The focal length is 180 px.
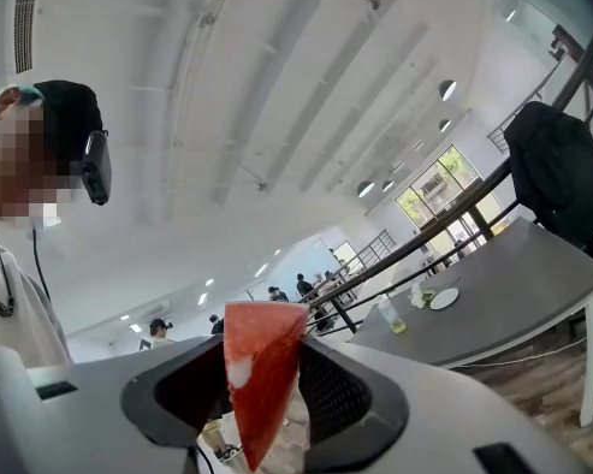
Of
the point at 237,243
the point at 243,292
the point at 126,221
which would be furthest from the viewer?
the point at 243,292

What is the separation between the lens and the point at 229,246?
3206mm

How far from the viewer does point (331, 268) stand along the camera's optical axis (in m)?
6.217

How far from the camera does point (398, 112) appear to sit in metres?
4.365

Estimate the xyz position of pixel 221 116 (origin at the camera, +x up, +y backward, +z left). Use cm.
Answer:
(165.0, -208.9, 93.6)

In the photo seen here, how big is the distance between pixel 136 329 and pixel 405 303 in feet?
22.134

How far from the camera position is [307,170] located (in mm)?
4831

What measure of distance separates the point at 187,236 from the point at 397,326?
3117 millimetres

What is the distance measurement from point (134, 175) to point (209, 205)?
164.5cm

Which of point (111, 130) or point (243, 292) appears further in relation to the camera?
point (243, 292)

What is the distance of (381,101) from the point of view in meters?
3.767

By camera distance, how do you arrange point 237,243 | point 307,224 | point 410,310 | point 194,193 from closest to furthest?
point 410,310 → point 194,193 → point 237,243 → point 307,224

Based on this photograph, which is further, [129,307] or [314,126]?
[314,126]

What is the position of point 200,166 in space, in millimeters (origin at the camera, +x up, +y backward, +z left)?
(1110, -2469, 1435)

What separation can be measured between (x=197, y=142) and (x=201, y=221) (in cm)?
146.7

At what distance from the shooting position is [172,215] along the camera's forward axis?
258.4 centimetres

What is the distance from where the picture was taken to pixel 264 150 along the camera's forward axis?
3.224m

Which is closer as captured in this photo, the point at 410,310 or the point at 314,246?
the point at 410,310

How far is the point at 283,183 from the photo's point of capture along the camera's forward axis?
4674mm

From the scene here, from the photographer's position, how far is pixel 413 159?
5.624 m

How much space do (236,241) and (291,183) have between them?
8.015 ft

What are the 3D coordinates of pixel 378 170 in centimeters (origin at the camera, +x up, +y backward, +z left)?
(243.9, -646.5, -303.3)

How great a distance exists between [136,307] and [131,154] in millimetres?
1987
